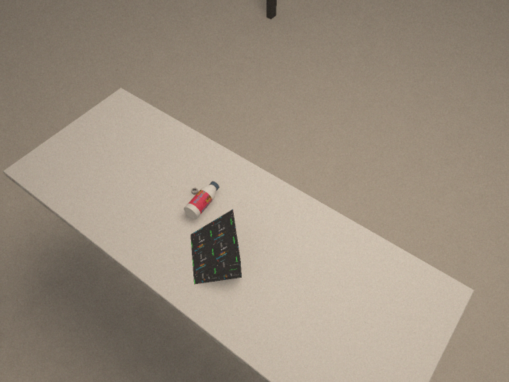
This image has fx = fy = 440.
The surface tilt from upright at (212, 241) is 52 deg.
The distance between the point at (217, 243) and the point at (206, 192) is 7.2 in.
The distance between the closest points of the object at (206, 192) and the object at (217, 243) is 1.6 in.
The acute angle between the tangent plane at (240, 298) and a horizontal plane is 0 deg.
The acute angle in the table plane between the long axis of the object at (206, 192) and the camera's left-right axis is 57 deg.
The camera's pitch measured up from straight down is 37 deg.
